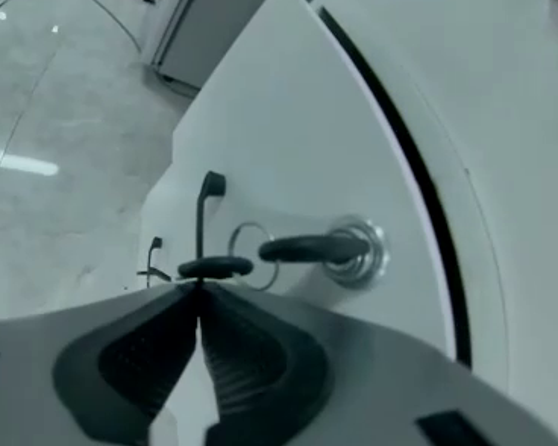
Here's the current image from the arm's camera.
> What depth does the camera see the spot at pixel x=178, y=26 at (inches)? Answer in a sentence.
It's roughly 15.4 inches from the lens.
> From the camera, how far is the spot at pixel x=105, y=137 (inches)? Tell me briefly.
Roughly 15.8 inches from the viewpoint.
> What's the depth of the spot at pixel x=2, y=199 in this frame (inches)? Answer in a sentence.
I'd say 8.9 inches.
> i need the depth for the spot at pixel x=210, y=49
[inches] Tell me briefly.
Looks like 19.2 inches.
> The spot at pixel x=2, y=199 is how far from the spot at pixel x=210, y=49 (inches)? Tell me briefly.
Just about 24.7 inches.
